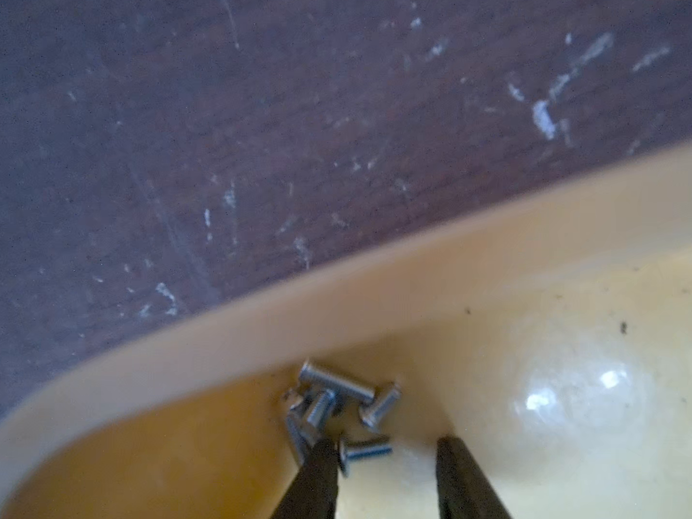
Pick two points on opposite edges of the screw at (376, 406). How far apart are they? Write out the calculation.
Actual span ≈ 1.5 cm
Edge pixels: (363, 424), (394, 383)
Apparent span = √((394 − 363)² + (424 − 383)²) = 51 px
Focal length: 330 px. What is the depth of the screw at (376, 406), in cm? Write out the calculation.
Depth = focal length × actual span ÷ apparent span = 330 × 1.5 ÷ 51 = 9.7 cm
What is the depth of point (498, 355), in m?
0.087
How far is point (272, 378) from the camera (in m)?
0.096
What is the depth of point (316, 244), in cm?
9.3
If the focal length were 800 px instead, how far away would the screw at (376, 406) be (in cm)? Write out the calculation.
Depth = focal length × actual span ÷ apparent span = 800 × 1.5 ÷ 51 = 23.5 cm
